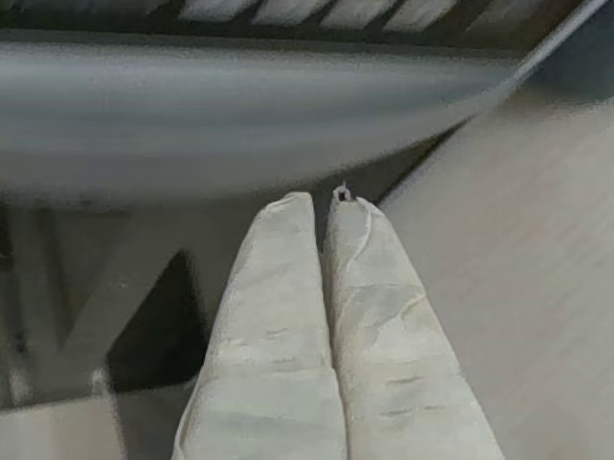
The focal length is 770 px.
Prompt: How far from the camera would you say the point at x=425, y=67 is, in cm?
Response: 23.2 cm

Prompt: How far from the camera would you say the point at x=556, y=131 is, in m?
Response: 0.287 m

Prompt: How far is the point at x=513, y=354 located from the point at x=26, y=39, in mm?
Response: 217 mm

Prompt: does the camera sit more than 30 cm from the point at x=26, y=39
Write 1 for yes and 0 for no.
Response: 0

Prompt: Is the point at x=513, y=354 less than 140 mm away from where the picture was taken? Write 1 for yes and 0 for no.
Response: 0

